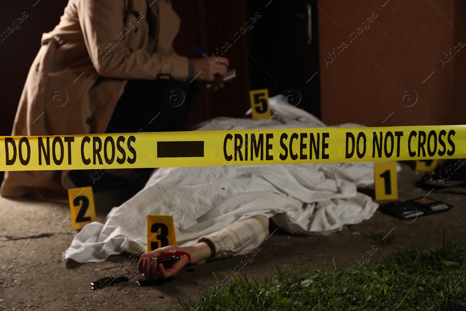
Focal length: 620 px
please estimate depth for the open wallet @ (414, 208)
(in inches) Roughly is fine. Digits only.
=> 87
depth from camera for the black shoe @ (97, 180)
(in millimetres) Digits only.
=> 2497
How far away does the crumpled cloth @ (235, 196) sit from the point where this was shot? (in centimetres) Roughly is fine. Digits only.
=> 209
